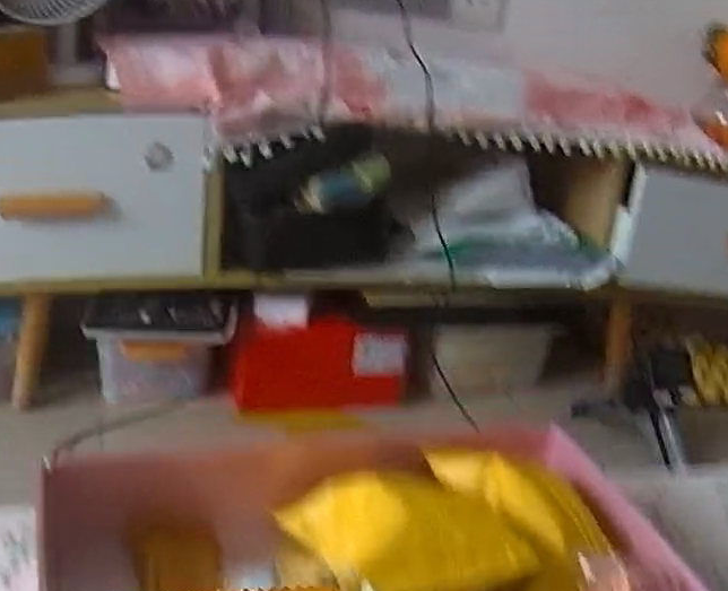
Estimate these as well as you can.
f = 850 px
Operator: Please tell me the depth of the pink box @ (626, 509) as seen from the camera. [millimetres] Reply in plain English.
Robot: From the viewpoint of this photo, the pink box @ (626, 509) is 356 millimetres away.
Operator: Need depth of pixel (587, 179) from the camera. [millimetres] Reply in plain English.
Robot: The distance between the lens and pixel (587, 179) is 1171 millimetres.
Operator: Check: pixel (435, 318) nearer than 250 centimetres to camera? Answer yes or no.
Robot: yes
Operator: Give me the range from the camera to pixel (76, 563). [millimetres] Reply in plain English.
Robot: Along the camera's viewing axis, pixel (76, 563) is 327 millimetres out.
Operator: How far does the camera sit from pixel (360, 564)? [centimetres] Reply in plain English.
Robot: In camera coordinates, pixel (360, 564) has a depth of 28 centimetres.
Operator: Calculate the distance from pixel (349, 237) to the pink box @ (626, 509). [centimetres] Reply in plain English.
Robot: In the real scene, pixel (349, 237) and the pink box @ (626, 509) are separated by 71 centimetres, point to point.
